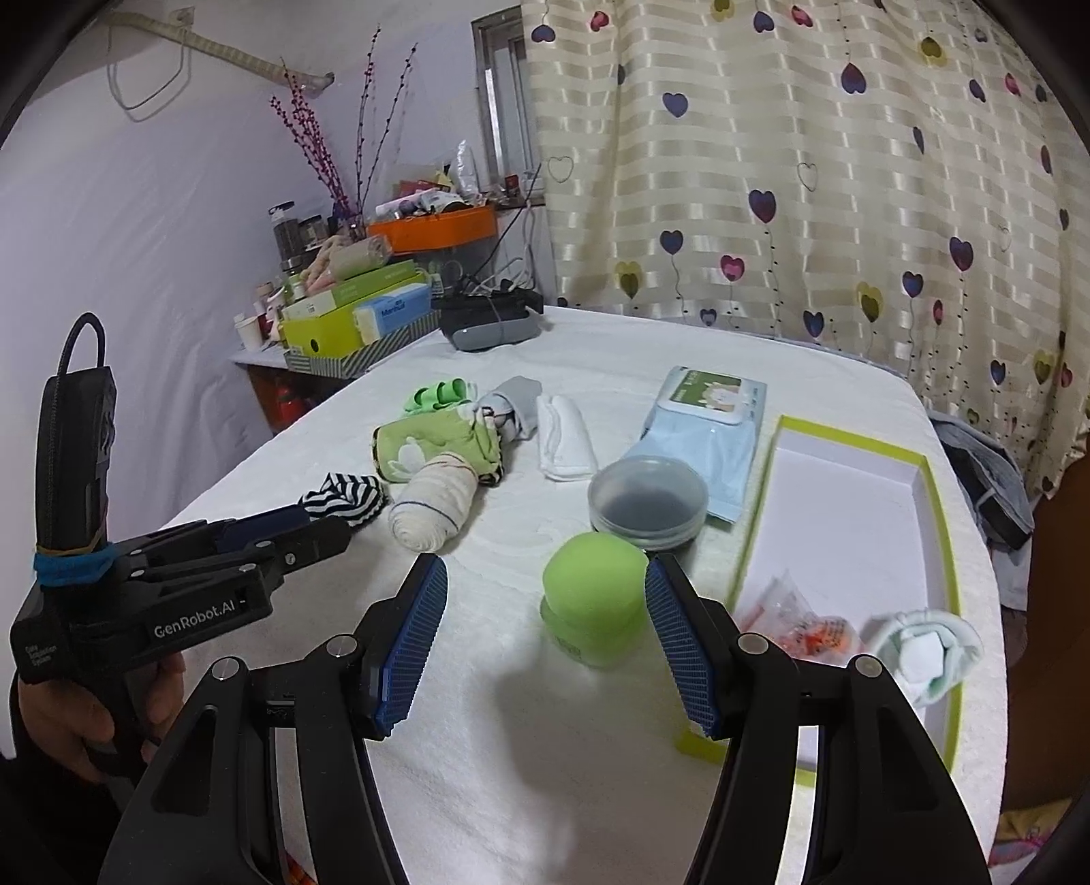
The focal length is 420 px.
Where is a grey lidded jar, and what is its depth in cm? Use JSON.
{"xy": [648, 501], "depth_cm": 22.9}
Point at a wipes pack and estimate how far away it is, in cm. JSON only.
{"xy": [709, 436], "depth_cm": 26.4}
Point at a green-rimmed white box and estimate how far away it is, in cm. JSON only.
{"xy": [852, 518], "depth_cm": 25.7}
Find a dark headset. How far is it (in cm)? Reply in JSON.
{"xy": [491, 324], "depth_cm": 57.0}
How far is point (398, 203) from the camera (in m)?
0.790
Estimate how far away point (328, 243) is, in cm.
95.0
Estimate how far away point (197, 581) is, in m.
0.105
